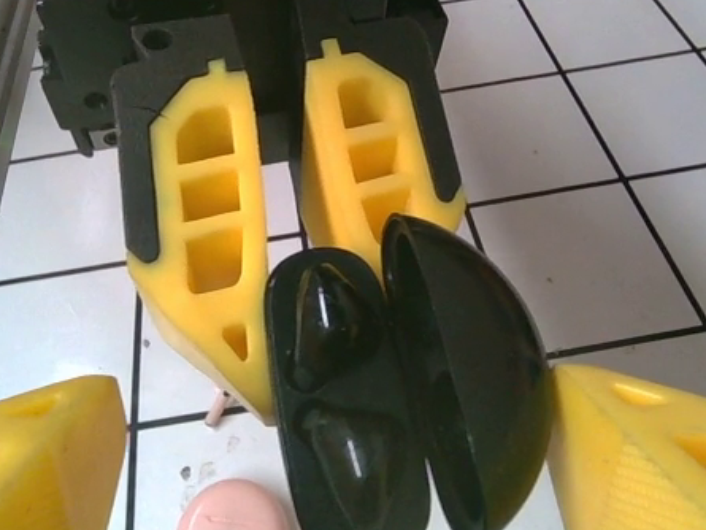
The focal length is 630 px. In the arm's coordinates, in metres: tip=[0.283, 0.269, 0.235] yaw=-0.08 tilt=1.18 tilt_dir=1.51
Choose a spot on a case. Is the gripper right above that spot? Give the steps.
Case: at (340, 508)
Where the gripper would land: (329, 404)
Offset right in the picture ≈ 0.001 m
Offset up in the picture ≈ -0.013 m
Picture right, in the arm's axes = (cos(yaw), sin(yaw)) = (cos(-0.08), sin(-0.08)) = (0.997, -0.080)
Picture up, in the arm's axes = (-sin(yaw), cos(yaw)) = (0.080, 0.997)
Move = offset right × picture right + offset up × picture up = 0.001 × (0.997, -0.080) + (-0.013) × (0.080, 0.997) = (0.000, -0.013) m
Goal = tip + move = (0.283, 0.269) + (0.000, -0.013) = (0.283, 0.256) m
Distance to move = √(0.000² + (-0.013)²) = 0.013 m
Lined up (within 0.02 m)? 0.013 < 0.02, so yes
